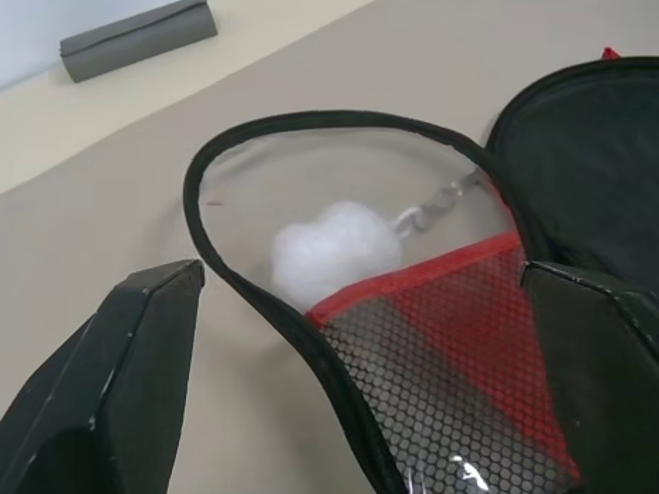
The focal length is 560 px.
What distance is point x=75, y=419 from the camera at?
[A] 12.4 cm [B] 5.8 cm
[B] 5.8 cm
Assess if point x=134, y=23 is at a larger distance from the camera than point x=635, y=139.
[A] Yes [B] No
[A] Yes
camera to point x=284, y=154 distance pls
[A] 16.1 cm [B] 29.2 cm
[B] 29.2 cm
How far away from the viewer does point x=564, y=131 sit?
[A] 27.5 cm [B] 12.7 cm
[A] 27.5 cm
Which of these two is further from the camera: point x=591, y=359, point x=200, y=46?
[A] point x=591, y=359 [B] point x=200, y=46
[B] point x=200, y=46
Find the distance between point x=284, y=154 and point x=635, y=139.
[A] 6.0 cm [B] 10.2 cm [C] 17.2 cm [D] 29.1 cm
[C] 17.2 cm
